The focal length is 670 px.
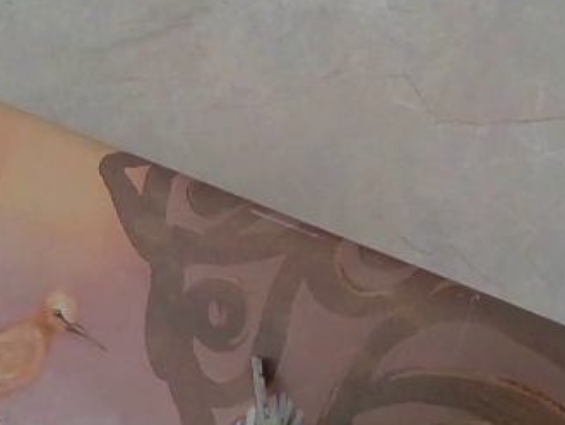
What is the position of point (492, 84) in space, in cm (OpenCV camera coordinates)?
(6.2, -3.8, 20.0)

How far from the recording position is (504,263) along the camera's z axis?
185 mm

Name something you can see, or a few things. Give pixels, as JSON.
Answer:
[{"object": "key", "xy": [262, 395]}]

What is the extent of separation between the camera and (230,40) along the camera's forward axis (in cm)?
23.2

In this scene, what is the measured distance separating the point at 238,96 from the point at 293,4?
0.121 ft

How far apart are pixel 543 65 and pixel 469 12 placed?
2.9cm

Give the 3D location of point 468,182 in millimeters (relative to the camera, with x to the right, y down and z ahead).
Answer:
(53, -9, 194)

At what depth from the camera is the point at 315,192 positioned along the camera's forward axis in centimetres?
20.7

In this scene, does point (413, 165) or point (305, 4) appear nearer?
point (413, 165)

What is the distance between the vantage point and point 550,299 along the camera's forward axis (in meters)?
0.179

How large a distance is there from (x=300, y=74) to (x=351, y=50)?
0.018m

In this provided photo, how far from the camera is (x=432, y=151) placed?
20.0 cm

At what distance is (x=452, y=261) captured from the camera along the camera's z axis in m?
0.189

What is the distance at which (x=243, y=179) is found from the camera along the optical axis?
0.216 m

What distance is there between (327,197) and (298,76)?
4.3 centimetres

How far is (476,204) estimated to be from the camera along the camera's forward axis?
0.630 ft

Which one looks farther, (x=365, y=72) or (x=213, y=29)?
(x=213, y=29)
